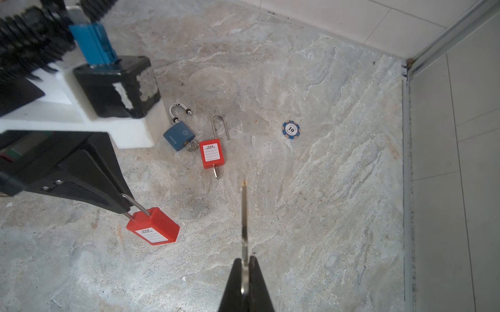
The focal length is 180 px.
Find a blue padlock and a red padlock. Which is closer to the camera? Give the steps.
Blue padlock: pixel (179, 135), depth ≈ 33.4 cm
Red padlock: pixel (150, 223), depth ≈ 19.4 cm
Compare the depths: 19.4 < 33.4
Answer: red padlock
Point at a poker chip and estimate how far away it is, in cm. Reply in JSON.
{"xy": [290, 128], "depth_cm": 38.1}
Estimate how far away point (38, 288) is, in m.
0.263
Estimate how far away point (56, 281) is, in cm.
26.7
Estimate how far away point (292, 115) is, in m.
0.394
